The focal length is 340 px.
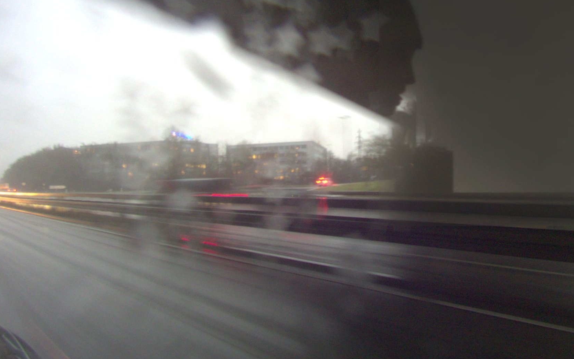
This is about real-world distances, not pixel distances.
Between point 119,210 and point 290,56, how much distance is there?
13898mm

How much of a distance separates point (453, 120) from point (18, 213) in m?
29.6

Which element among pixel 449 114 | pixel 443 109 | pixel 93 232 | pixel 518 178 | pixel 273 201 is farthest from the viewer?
pixel 518 178

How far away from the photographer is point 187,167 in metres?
73.7

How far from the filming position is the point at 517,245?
4645 millimetres

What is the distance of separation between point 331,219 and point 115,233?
768cm

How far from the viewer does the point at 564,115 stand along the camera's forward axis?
49.5 ft

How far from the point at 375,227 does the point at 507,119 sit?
2226 centimetres

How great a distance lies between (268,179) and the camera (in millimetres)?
75546

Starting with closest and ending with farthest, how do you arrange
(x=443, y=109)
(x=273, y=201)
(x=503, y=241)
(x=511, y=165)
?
(x=503, y=241)
(x=273, y=201)
(x=443, y=109)
(x=511, y=165)

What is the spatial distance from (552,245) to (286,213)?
5443 mm

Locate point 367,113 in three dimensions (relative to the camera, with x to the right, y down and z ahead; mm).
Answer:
(5137, -4142, 21897)

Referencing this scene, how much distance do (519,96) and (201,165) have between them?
2642 inches

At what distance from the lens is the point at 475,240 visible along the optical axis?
5.00 metres

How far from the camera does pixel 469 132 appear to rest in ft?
93.1

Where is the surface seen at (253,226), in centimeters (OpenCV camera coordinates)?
(-80, 109, 821)

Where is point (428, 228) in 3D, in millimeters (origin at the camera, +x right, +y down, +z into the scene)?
(2293, 775, 5508)

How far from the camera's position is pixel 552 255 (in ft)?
14.2

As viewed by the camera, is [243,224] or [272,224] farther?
[243,224]

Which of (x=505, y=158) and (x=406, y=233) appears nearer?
(x=406, y=233)

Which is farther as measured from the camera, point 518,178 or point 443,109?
point 518,178

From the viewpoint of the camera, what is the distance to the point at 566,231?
4818 millimetres

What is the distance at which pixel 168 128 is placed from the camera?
78.5 m
